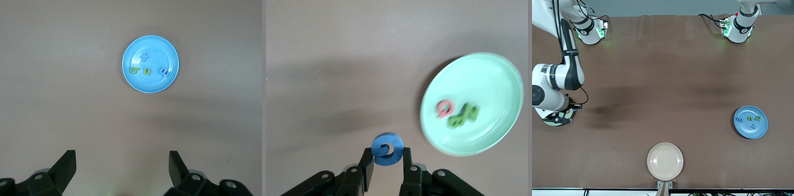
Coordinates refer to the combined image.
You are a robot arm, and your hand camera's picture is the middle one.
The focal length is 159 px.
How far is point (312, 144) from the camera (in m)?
0.293
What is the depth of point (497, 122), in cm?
32.3
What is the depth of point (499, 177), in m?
0.379
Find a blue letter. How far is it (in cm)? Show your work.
Location: (386, 149)
Edges: (387, 132), (387, 165)
Size in pixels = 165 − 132 = 33 px
Physical size ≈ 3.2 cm
Distance from the camera = focal length × physical size / size in pixels = 159 × 3.2 / 33 = 15.4 cm
